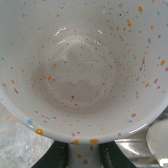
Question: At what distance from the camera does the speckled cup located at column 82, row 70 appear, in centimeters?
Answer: Somewhere near 14.5 centimeters.

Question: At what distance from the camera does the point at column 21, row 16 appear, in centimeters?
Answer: Somewhere near 7.4 centimeters.

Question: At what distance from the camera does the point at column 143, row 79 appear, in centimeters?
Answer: Somewhere near 8.4 centimeters.

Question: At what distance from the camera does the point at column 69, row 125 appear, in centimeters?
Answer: Somewhere near 7.0 centimeters.

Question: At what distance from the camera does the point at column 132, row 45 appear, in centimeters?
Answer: Somewhere near 9.9 centimeters.

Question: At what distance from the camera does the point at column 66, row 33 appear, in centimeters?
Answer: Somewhere near 13.4 centimeters.

